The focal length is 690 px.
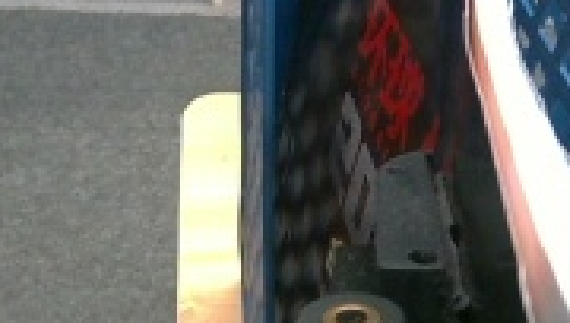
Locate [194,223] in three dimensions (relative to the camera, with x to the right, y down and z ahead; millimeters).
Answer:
(-50, 35, 404)

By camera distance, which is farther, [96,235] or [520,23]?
[96,235]

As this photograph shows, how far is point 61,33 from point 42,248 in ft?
1.85

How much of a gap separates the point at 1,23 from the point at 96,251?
2.139 ft

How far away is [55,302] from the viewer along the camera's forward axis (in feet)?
3.51

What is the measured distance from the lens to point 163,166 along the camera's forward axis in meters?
1.26

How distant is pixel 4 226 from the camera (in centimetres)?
116.3

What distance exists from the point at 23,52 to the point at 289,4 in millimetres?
1407

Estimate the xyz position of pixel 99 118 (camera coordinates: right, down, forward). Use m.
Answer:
(-0.337, -0.079, 1.343)

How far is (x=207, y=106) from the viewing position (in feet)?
1.55

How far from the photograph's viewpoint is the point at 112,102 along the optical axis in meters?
1.38

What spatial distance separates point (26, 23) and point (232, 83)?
0.46m

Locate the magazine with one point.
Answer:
(473,153)

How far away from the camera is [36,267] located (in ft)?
3.64

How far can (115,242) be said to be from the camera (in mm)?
1147

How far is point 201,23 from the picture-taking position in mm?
1568
